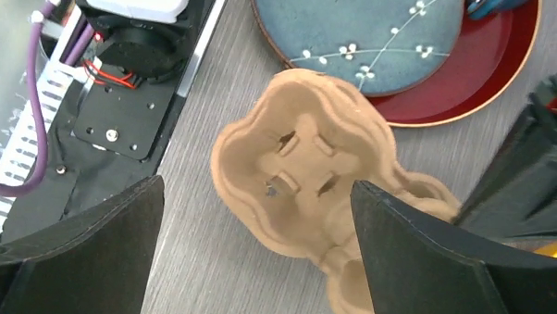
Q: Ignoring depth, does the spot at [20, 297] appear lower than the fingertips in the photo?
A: yes
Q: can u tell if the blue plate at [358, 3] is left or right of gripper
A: right
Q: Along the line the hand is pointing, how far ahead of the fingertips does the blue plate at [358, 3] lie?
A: roughly 25.4 centimetres
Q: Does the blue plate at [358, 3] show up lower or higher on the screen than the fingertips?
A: higher
